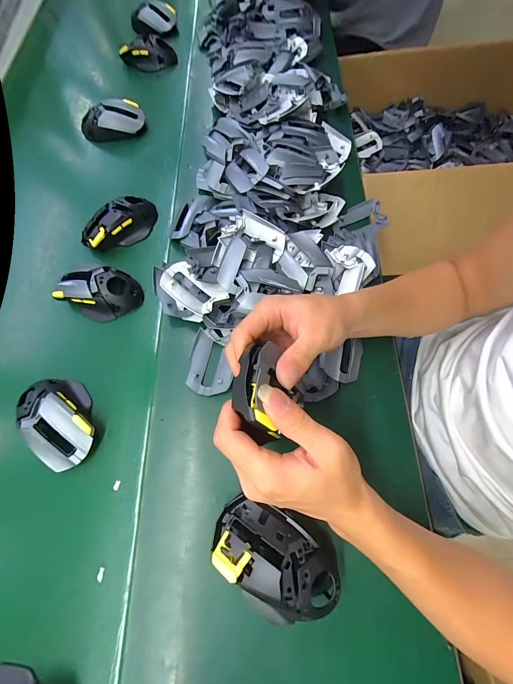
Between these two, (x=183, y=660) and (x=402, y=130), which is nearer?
(x=183, y=660)

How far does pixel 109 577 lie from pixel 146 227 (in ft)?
1.439

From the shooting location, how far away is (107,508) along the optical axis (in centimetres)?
31.5

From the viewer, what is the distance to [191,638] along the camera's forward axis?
0.870ft

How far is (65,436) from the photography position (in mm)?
316

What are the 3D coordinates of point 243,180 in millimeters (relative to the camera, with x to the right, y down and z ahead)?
(-19, -228, 408)

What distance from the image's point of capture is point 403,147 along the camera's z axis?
2.252 ft

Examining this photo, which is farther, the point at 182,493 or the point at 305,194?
the point at 305,194

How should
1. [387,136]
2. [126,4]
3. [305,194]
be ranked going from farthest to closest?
[126,4] → [387,136] → [305,194]

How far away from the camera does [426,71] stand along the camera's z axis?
27.86 inches

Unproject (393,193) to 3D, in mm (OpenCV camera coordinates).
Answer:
(233, -253, 492)

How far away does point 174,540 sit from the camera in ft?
0.963

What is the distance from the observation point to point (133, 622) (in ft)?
0.889

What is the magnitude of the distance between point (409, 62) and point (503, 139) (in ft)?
0.959

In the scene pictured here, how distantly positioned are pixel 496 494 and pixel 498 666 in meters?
0.168

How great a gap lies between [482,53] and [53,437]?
1.212 m

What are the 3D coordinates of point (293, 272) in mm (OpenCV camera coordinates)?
(47, -88, 367)

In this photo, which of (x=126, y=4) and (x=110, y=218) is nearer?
(x=110, y=218)

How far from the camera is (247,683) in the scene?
0.250m

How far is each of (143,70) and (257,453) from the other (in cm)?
79.2

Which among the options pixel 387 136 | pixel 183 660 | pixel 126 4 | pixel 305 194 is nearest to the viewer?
pixel 183 660

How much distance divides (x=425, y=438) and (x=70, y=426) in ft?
1.467

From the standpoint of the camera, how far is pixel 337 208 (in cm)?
43.3
